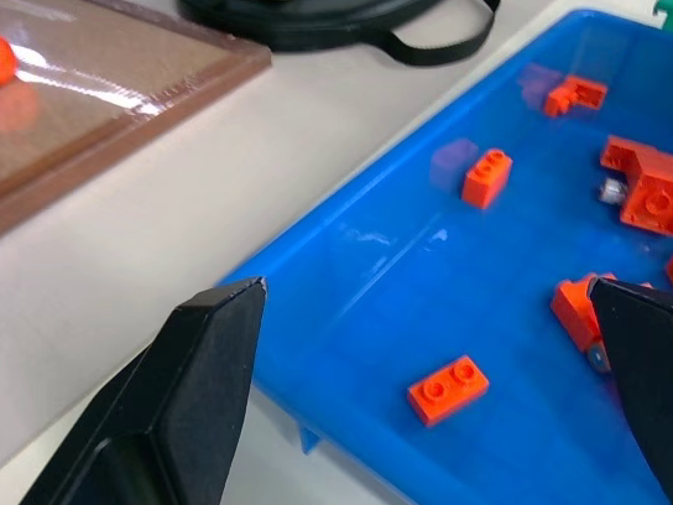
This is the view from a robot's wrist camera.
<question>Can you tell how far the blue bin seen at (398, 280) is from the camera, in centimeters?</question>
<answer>~23.2 centimeters</answer>
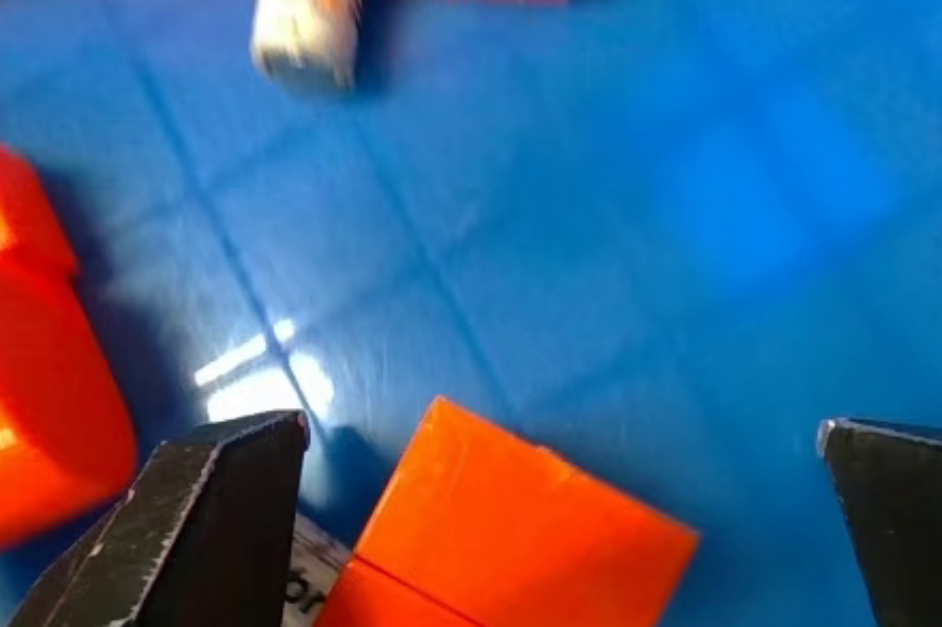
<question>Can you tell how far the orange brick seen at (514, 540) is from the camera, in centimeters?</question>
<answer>~9.9 centimeters</answer>
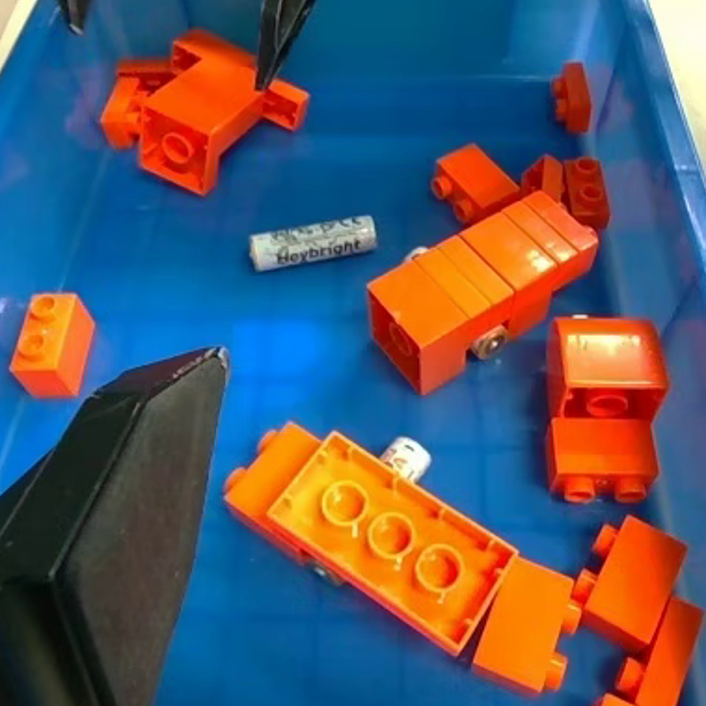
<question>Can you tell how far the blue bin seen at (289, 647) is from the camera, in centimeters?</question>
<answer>~19.2 centimeters</answer>
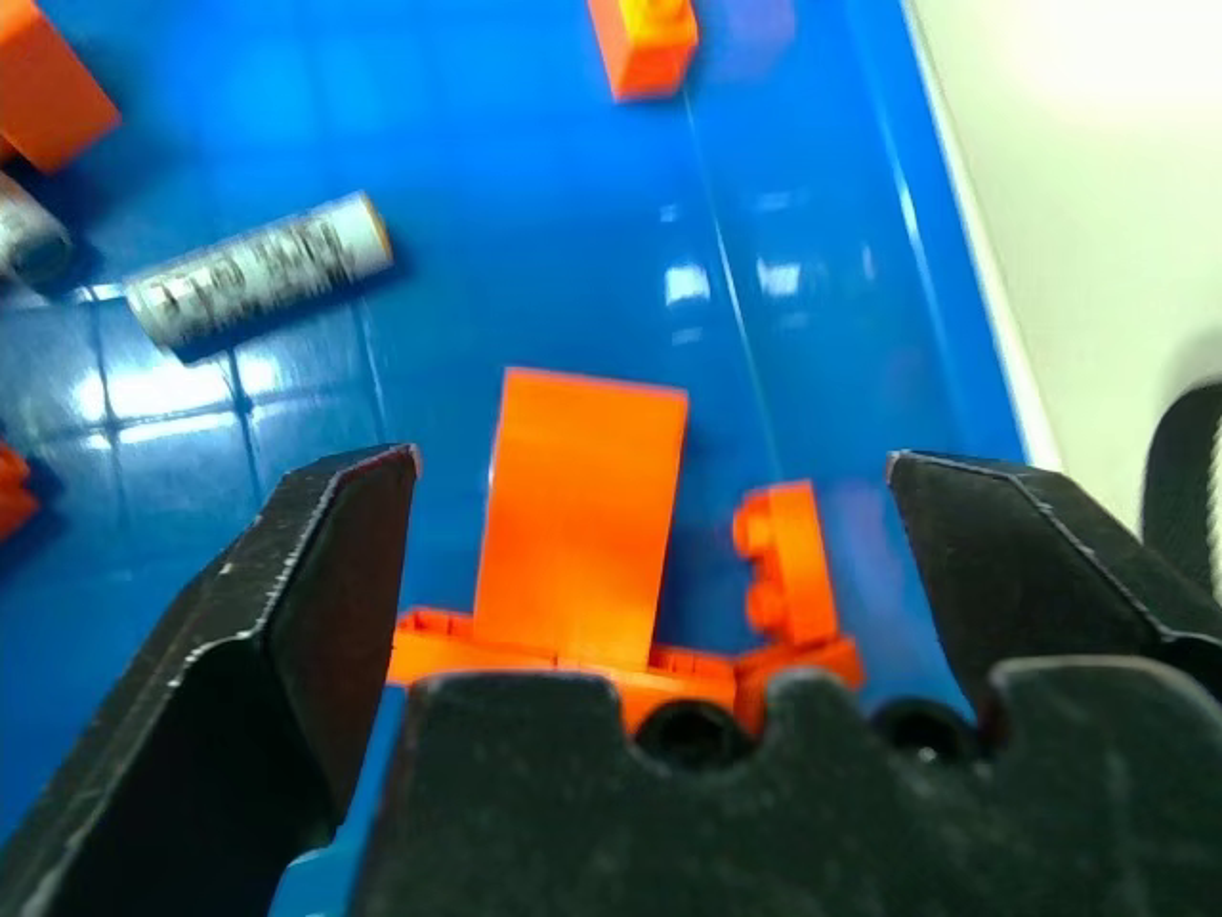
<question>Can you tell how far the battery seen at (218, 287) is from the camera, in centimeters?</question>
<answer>~13.9 centimeters</answer>
